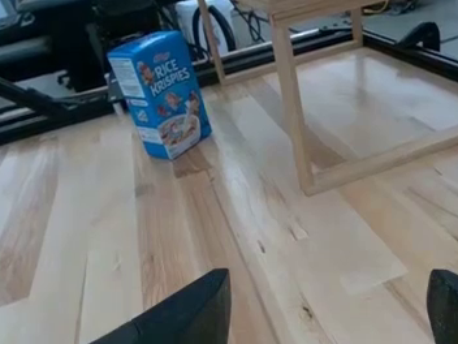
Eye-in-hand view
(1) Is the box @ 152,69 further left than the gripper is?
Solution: yes
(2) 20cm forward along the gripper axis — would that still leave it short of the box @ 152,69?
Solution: yes
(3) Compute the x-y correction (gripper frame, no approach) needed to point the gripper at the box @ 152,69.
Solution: left by 15.6cm, then up by 4.7cm
